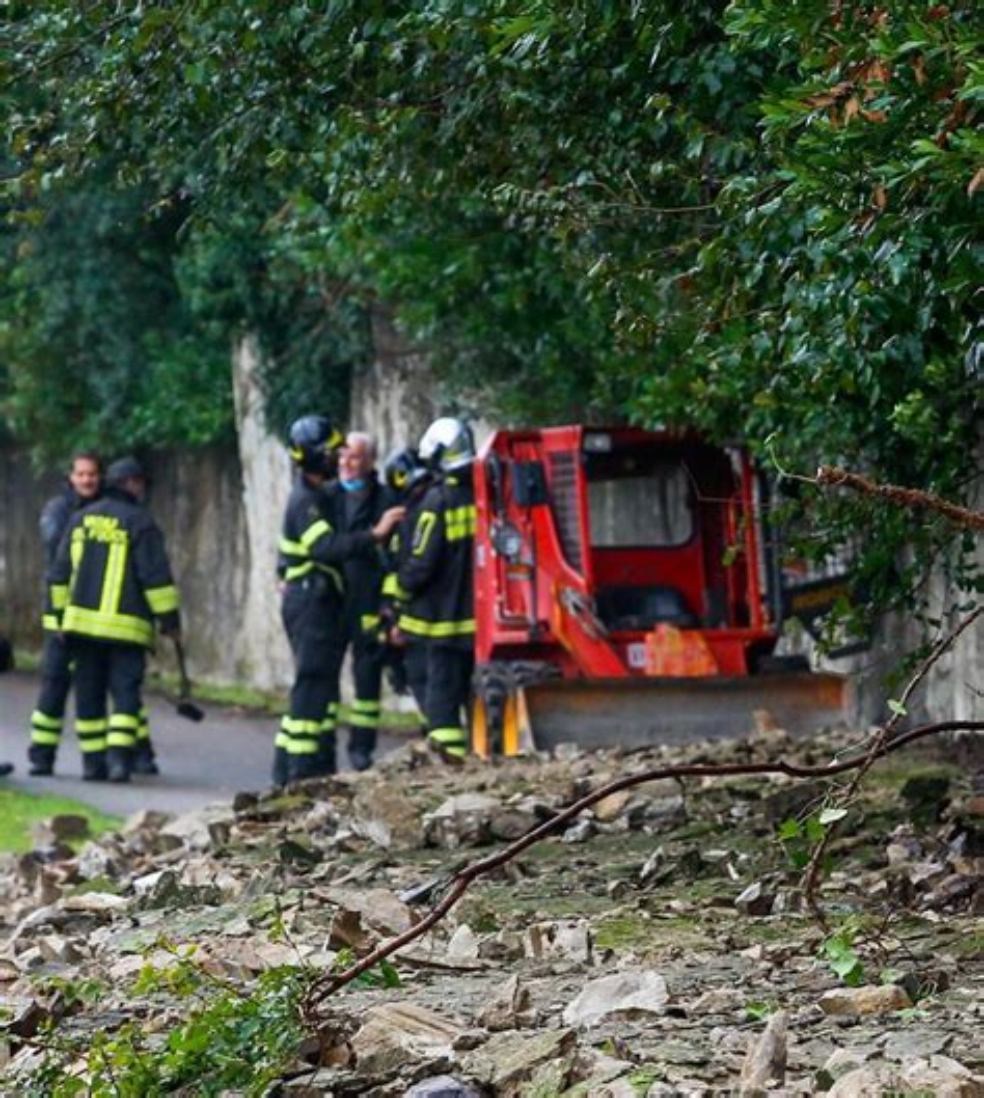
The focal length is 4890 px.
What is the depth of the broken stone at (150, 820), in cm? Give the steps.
Opposite edges: (123, 823), (172, 817)
Physical size ≈ 24.1 cm
Size in the image = √((172 - 123)² + (823 - 817)²) = 49 px
Depth = focal length × physical size / size in the image = 4890 × 24.1 / 49 = 2405.1 cm
